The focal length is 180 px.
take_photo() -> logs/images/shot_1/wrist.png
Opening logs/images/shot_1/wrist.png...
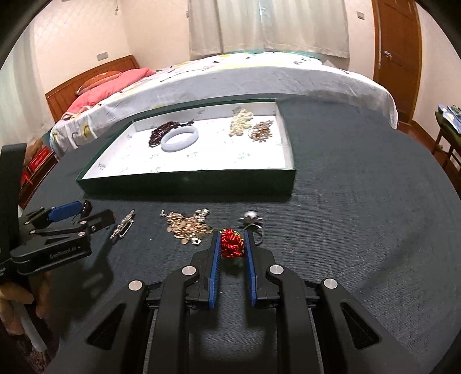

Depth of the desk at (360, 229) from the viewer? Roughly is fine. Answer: 14 centimetres
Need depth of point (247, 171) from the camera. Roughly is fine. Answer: 16 centimetres
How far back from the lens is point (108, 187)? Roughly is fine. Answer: 20 centimetres
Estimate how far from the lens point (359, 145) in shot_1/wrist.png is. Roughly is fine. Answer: 23 centimetres
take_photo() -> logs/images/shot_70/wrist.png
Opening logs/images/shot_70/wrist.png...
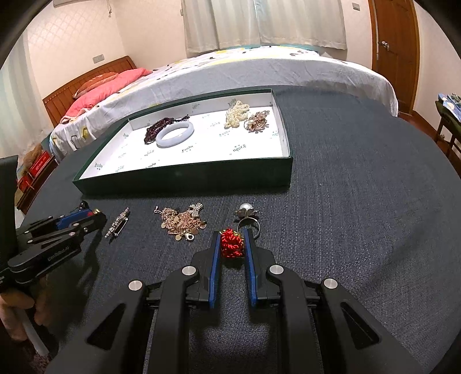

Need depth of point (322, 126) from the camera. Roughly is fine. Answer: 24 centimetres
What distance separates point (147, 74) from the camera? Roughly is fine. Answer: 129 centimetres
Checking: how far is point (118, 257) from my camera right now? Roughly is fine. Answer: 14 centimetres
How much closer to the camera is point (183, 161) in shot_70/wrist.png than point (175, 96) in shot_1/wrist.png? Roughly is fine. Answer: 30 centimetres
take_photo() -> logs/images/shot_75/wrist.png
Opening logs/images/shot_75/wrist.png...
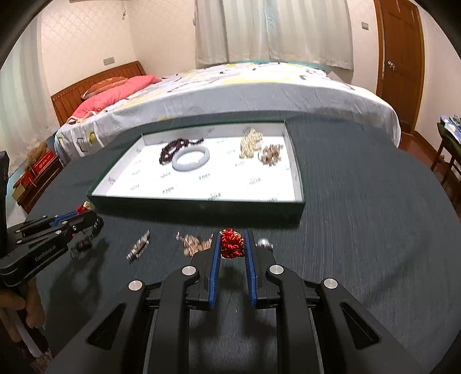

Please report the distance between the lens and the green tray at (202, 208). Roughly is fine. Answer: 19 centimetres
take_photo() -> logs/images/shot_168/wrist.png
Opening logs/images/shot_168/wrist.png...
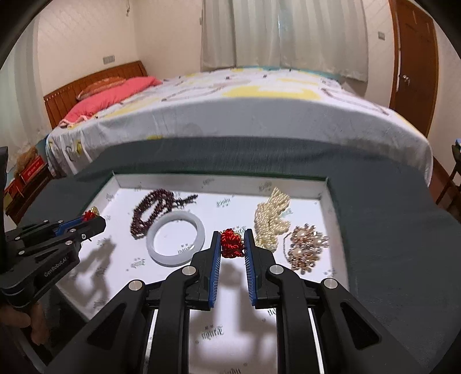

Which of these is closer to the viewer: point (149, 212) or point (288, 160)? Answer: Point (149, 212)
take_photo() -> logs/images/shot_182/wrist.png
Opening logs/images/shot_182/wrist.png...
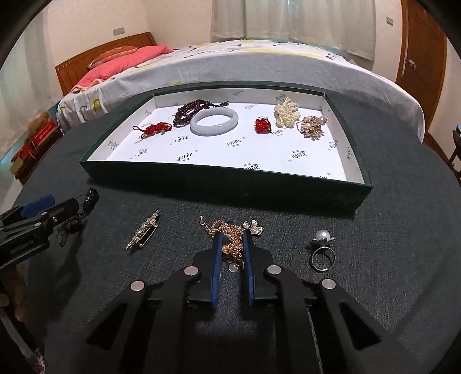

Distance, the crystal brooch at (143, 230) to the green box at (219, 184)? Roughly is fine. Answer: 7 centimetres
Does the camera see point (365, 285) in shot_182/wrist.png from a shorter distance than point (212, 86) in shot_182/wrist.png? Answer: Yes
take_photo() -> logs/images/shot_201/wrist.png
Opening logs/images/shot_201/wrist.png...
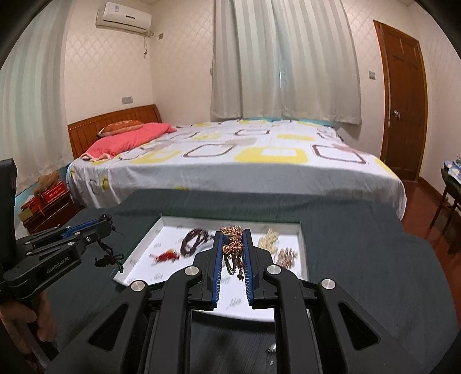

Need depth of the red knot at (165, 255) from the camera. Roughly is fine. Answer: 33 centimetres
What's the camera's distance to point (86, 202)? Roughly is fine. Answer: 97 centimetres
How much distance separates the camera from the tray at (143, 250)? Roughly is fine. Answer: 34 centimetres
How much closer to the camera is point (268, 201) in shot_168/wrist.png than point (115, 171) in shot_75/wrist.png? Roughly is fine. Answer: 9 centimetres
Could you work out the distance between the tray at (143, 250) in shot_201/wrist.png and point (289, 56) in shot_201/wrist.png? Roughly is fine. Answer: 195 centimetres
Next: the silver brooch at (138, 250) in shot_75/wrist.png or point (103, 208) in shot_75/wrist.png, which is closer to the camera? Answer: The silver brooch at (138, 250) in shot_75/wrist.png
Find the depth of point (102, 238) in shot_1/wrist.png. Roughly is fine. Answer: 17 centimetres
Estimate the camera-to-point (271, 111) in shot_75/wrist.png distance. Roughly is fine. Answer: 47 centimetres
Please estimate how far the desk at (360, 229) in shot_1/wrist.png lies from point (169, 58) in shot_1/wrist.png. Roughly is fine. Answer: 235 centimetres
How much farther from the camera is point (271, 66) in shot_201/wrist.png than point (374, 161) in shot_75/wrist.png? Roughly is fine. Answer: 117 centimetres
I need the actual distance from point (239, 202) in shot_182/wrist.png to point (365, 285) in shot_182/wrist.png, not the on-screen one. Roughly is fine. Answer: 13 centimetres
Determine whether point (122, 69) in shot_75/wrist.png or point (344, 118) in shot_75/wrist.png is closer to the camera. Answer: Point (344, 118) in shot_75/wrist.png
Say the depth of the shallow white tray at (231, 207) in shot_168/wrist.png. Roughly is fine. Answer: 22 centimetres
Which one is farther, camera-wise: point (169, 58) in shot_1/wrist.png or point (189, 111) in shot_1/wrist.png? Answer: Point (169, 58) in shot_1/wrist.png
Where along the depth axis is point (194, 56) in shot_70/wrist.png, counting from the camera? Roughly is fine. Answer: 148 centimetres
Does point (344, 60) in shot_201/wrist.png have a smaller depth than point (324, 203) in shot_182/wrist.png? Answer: No
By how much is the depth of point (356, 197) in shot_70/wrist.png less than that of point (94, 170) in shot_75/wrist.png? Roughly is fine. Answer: 22 centimetres
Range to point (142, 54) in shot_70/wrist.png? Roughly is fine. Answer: 149 centimetres
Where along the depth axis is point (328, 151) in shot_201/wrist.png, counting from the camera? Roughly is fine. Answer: 64 centimetres
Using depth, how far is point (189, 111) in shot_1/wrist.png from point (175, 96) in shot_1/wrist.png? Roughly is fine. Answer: 28 centimetres
